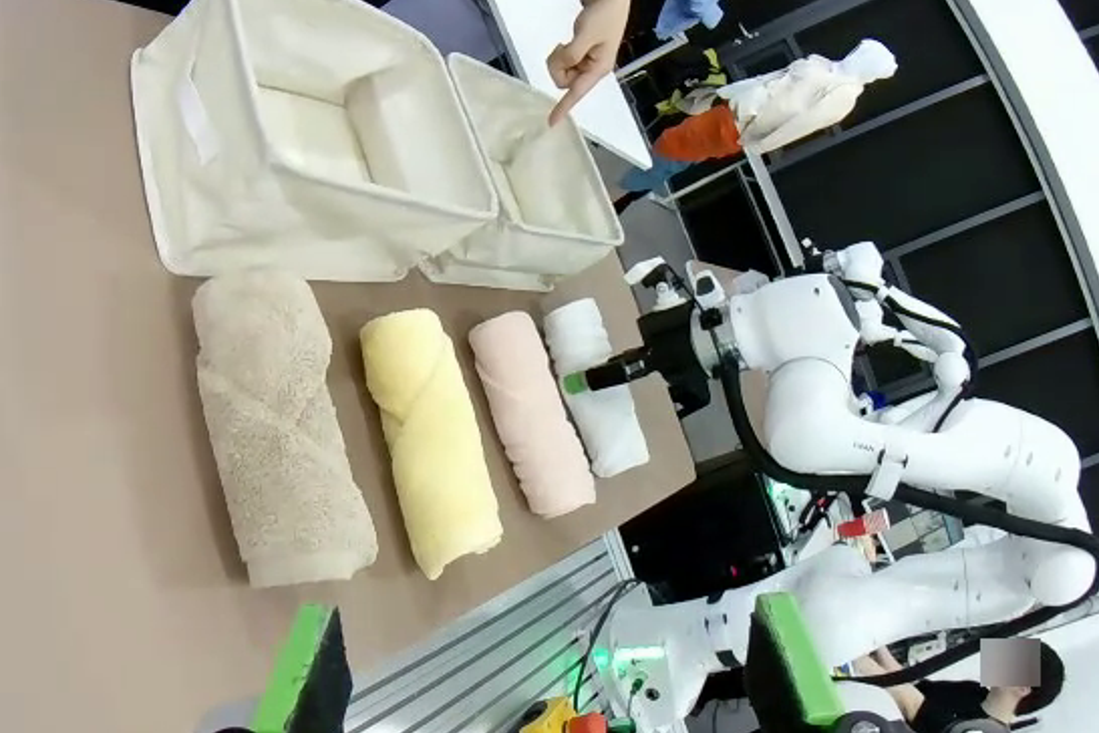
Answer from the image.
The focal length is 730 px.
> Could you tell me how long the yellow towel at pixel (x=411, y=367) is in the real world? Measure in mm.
205 mm
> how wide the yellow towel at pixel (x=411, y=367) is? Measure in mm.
73 mm
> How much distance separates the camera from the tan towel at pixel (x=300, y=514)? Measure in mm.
422 mm
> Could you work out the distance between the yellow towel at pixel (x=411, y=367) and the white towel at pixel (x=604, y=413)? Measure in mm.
340 mm
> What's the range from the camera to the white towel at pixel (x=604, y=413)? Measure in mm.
870 mm
